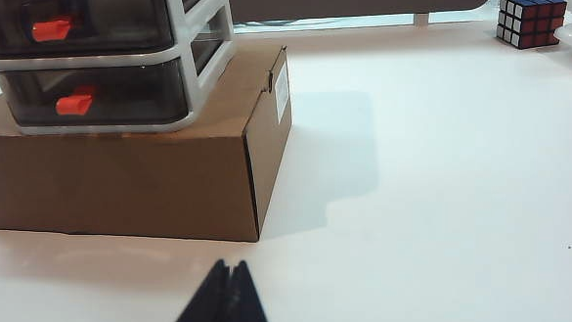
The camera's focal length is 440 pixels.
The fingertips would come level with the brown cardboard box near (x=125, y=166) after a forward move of 7.2 inches.
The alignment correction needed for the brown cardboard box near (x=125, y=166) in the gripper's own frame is 4.0 inches left and 4.7 inches down.
